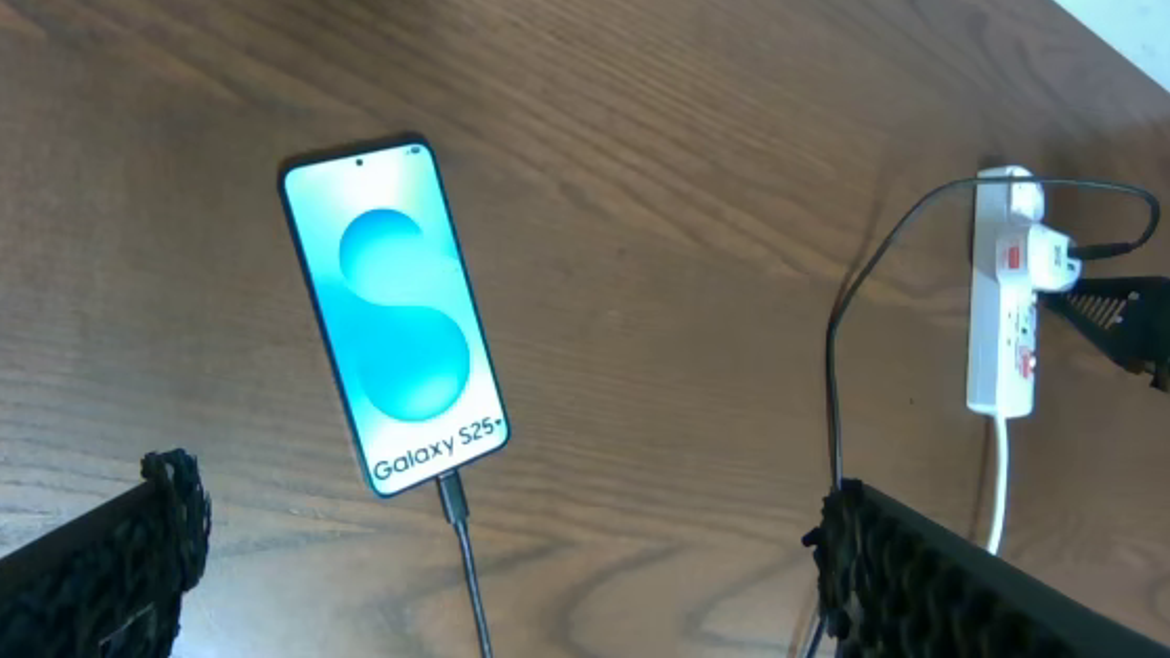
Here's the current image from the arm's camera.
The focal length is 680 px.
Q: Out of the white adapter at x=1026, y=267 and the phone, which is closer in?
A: The phone, it seems.
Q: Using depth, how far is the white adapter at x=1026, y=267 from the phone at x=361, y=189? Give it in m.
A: Best guess: 0.501 meters.
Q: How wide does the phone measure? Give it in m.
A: That'd be about 0.073 meters.
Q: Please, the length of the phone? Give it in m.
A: Probably 0.159 meters.
